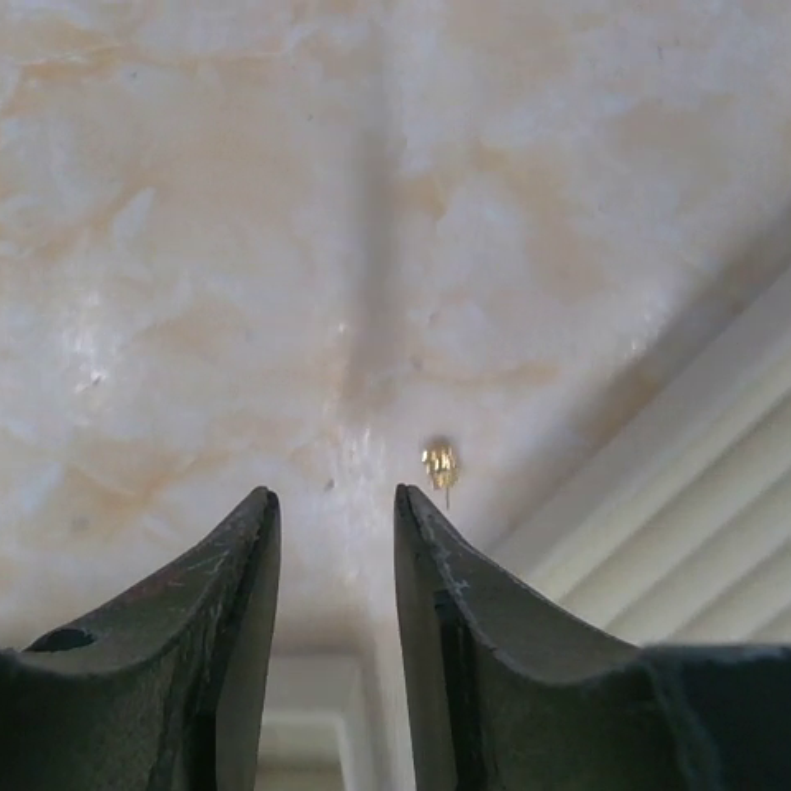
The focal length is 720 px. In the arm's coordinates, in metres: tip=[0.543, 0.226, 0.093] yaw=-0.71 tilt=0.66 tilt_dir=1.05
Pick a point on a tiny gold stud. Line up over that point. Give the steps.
Tiny gold stud: pixel (439, 457)
Where the gripper would land: (371, 420)
Error right in the picture ≈ 0.020 m
Error up in the picture ≈ -0.011 m
Picture right, in the arm's axes = (cos(yaw), sin(yaw)) = (cos(-0.71), sin(-0.71)) = (0.758, -0.652)
Picture up, in the arm's axes = (-sin(yaw), cos(yaw)) = (0.652, 0.758)
Move = error right * picture right + error up * picture up = 0.020 * (0.758, -0.652) + (-0.011) * (0.652, 0.758) = (0.008, -0.021) m
New position = tip + move = (0.543, 0.226) + (0.008, -0.021) = (0.551, 0.205) m
Distance to move = sqrt(0.008^2 + (-0.021)^2) = 0.022 m
Lined up to begin with (within 0.02 m)? 0.022 >= 0.02, so no
